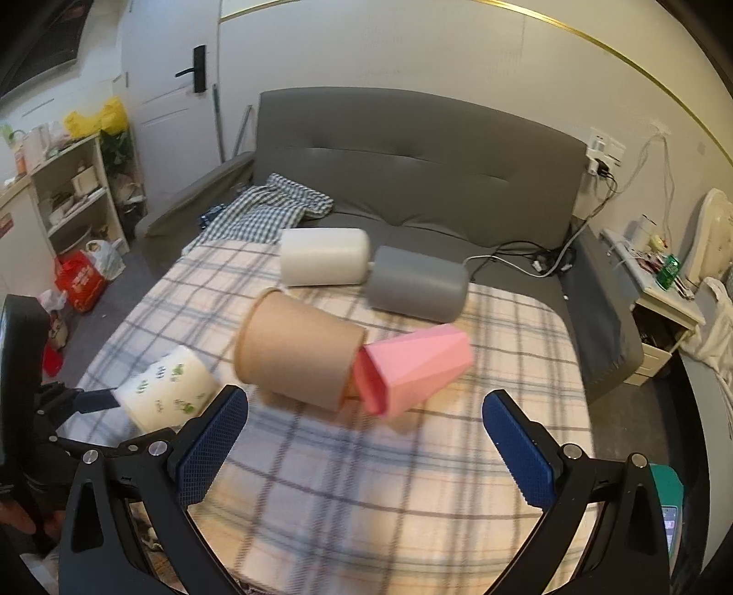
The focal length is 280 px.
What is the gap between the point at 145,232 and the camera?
61.6cm

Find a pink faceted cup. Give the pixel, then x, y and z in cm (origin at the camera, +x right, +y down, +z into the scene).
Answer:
[417, 368], at (3.8, 4.6, 20.9)

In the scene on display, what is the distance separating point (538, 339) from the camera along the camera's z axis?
0.313 metres

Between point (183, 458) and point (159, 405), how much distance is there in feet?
0.504

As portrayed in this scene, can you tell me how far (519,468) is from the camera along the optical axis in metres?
0.070

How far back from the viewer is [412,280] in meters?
0.287

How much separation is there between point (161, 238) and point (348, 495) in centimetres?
85.9

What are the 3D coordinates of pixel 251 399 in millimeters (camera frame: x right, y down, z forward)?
(-107, 85, 236)

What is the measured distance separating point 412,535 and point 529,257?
90.6 cm

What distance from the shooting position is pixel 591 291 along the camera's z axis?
1.933 ft

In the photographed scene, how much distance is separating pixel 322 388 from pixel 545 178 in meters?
0.894

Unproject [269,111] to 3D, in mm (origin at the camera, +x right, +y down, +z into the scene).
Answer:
(-361, -727, 816)

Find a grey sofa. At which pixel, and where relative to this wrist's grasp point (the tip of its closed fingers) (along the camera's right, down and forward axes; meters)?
(412, 169), offset (0.144, -0.475, 0.683)

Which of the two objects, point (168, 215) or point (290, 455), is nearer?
point (290, 455)

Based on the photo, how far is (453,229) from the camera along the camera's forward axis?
0.883m

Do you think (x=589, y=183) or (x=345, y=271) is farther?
(x=589, y=183)

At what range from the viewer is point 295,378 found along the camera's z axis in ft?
0.647

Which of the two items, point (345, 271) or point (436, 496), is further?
point (345, 271)

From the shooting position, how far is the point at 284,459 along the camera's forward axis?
0.199 m
